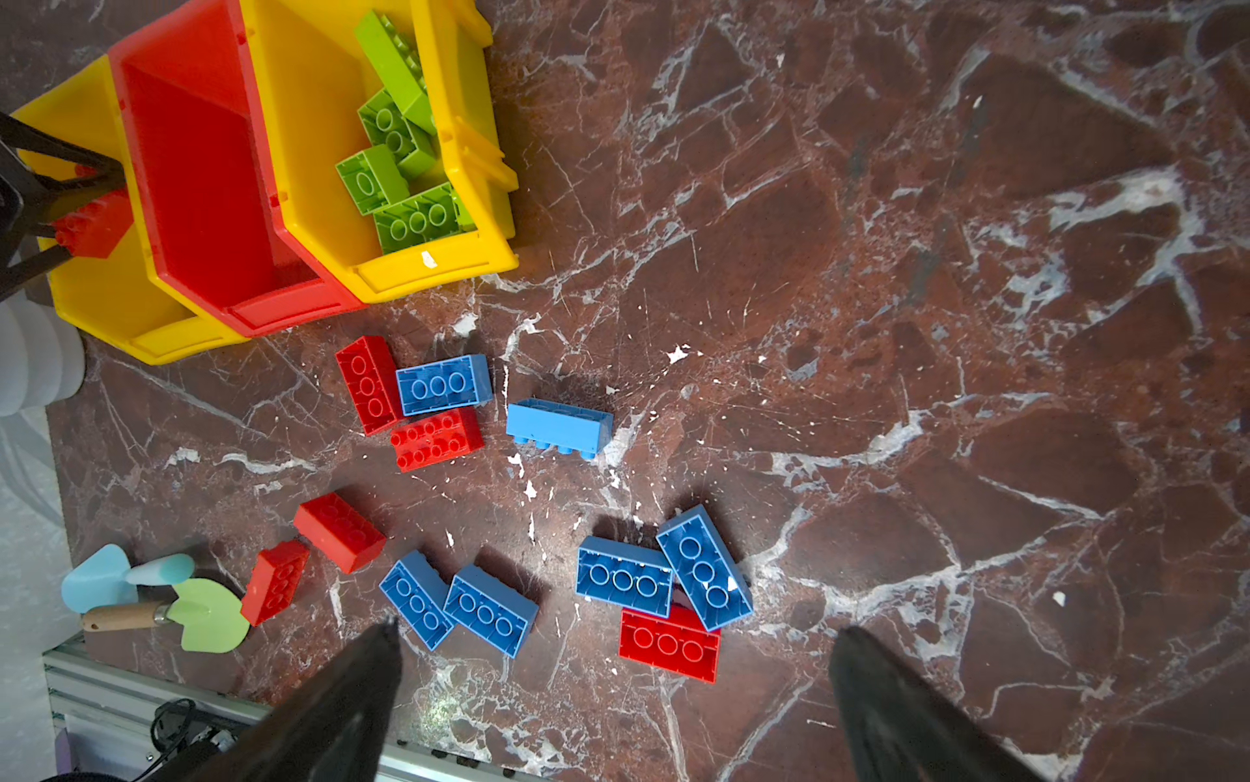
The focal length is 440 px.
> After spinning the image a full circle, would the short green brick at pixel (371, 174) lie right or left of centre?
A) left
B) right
A)
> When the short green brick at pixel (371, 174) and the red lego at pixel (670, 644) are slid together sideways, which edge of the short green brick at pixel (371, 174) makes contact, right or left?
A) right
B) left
A)
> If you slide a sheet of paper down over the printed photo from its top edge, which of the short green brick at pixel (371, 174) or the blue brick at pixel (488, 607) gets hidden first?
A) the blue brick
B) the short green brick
B)
